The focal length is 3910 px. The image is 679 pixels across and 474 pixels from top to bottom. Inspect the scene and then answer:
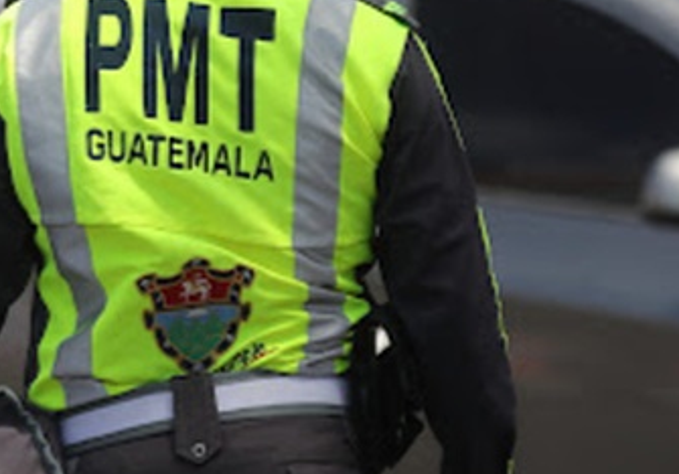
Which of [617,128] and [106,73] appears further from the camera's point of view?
[617,128]

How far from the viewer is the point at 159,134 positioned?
4.33 metres

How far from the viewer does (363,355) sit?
4.37 metres

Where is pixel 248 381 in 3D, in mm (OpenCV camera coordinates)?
(-99, 158, 4269)

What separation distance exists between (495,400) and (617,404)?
109 inches

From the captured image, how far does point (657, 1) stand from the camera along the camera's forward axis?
24.1 feet

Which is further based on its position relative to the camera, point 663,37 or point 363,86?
point 663,37

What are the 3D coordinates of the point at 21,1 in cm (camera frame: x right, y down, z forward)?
(-36, -27, 446)

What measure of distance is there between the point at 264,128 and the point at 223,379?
0.94ft

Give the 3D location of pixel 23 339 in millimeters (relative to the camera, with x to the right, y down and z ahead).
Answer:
(-622, 201, 7690)

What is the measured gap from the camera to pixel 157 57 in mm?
4362

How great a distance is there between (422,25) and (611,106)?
1.58 feet

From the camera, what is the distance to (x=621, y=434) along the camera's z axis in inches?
279

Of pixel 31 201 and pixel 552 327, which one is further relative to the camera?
pixel 552 327

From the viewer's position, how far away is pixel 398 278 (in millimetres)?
4342

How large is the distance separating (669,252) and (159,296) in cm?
294

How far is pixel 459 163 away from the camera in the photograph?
438cm

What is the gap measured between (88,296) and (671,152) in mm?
3050

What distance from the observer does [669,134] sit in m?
7.31

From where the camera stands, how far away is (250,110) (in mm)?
4333

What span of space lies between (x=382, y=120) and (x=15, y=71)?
413mm
